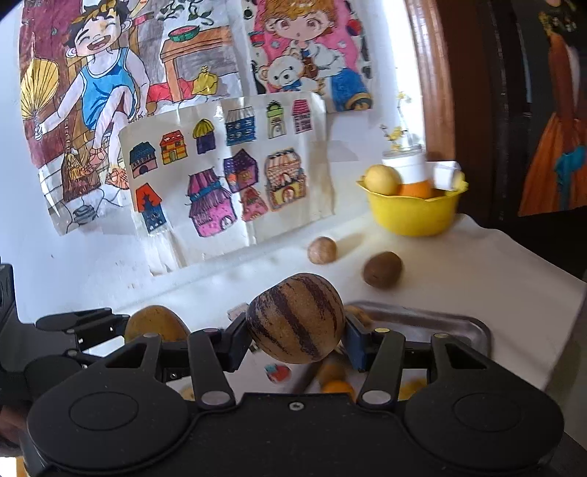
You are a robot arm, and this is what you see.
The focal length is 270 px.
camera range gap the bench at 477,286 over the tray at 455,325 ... 0.06 m
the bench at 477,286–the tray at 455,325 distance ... 0.10 m
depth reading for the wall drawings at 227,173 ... 0.42 m
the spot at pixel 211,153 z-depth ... 0.40 m
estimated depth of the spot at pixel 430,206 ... 0.41 m
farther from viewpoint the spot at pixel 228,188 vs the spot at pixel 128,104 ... the spot at pixel 228,188
